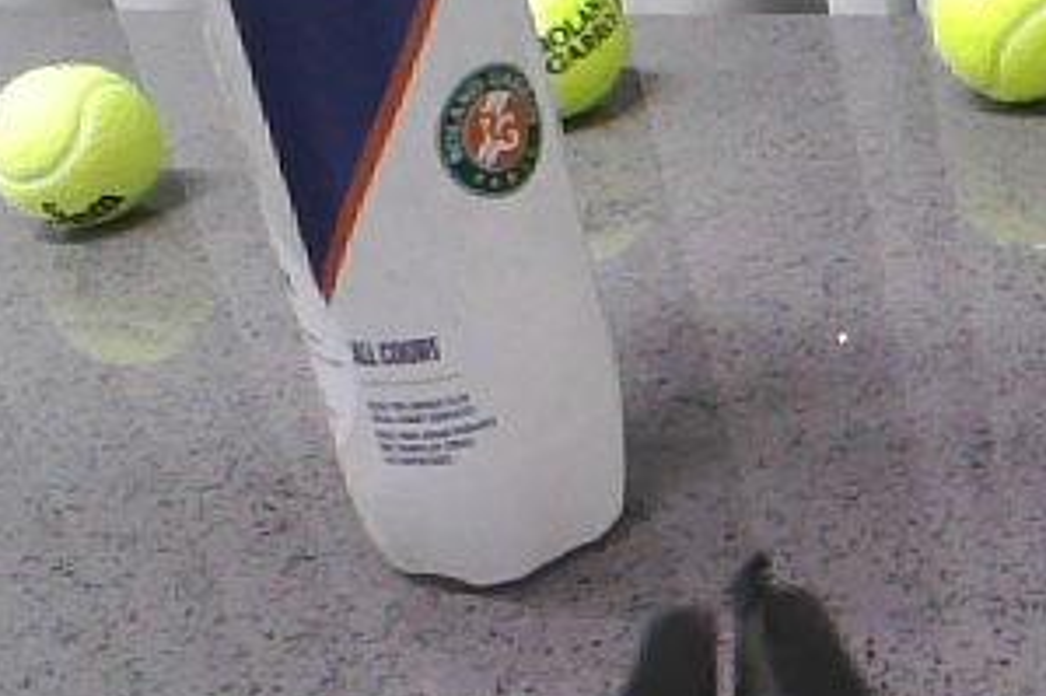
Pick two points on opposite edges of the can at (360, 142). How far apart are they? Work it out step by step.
Physical span ≈ 6.5 cm
Edge pixels: (256, 176), (546, 84)
Span in the image = √((546 - 256)² + (176 - 84)²) = 304 px
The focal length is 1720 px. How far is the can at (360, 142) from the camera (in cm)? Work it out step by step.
Depth = focal length · physical span / span in the image = 1720 · 6.5 / 304 = 36.8 cm
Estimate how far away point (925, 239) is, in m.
0.555
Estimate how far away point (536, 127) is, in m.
0.379
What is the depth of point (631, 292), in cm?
56.1
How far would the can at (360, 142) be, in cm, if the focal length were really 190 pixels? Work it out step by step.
Depth = focal length · physical span / span in the image = 190 · 6.5 / 304 = 4.1 cm
